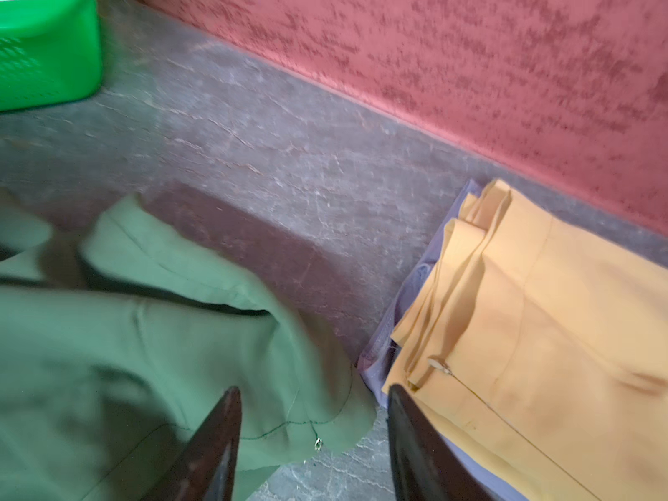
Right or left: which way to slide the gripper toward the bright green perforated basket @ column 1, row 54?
Confirmed: left.

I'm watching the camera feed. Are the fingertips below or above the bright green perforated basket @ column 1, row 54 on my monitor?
In the photo, the fingertips are below the bright green perforated basket @ column 1, row 54.

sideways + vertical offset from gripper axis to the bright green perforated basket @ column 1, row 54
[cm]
Go 28.4 centimetres to the left and 11.9 centimetres up.

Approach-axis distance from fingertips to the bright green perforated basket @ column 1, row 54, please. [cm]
Close to 23.6 centimetres.

